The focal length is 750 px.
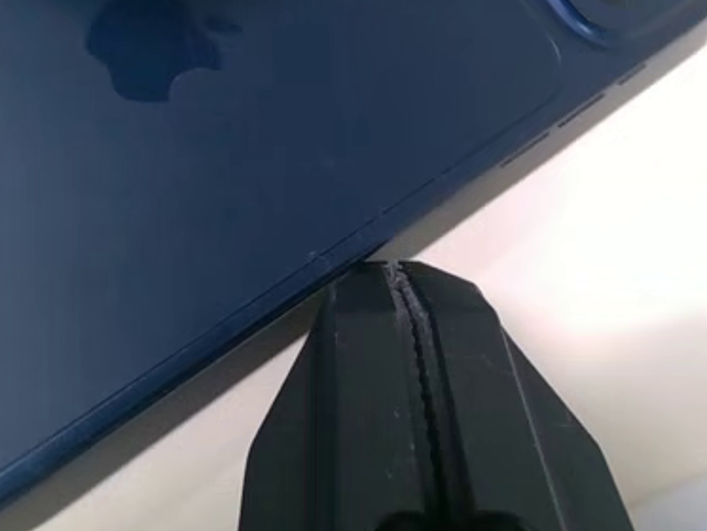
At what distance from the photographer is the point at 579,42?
0.12m

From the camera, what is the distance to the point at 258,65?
0.317ft

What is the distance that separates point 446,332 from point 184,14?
55 millimetres

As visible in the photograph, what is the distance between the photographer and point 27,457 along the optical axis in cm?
7.8

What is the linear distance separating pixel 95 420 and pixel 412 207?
0.05 metres

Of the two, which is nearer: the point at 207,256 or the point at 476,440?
the point at 476,440

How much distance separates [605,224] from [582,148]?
1.3 cm

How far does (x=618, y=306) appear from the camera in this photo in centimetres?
11.7

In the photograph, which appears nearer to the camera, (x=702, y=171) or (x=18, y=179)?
(x=18, y=179)

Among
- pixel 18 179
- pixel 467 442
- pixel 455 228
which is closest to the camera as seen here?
pixel 467 442

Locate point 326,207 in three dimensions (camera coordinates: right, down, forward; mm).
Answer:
(-3, -7, 94)

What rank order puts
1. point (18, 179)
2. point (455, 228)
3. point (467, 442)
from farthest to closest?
point (455, 228) > point (18, 179) > point (467, 442)

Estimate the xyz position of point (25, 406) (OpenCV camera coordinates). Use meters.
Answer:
(-0.035, 0.015, 0.079)

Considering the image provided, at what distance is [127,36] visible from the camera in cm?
9.3

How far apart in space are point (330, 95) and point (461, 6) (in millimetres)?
26

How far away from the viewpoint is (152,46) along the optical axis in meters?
0.09

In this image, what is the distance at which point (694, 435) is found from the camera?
0.11m

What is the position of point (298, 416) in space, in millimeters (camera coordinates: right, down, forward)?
(-5, 14, 69)

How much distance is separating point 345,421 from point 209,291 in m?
0.03

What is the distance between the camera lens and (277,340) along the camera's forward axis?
0.10m

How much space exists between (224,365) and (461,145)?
44 millimetres

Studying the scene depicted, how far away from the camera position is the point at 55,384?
8.0 cm

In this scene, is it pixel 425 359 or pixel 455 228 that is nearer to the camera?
pixel 425 359
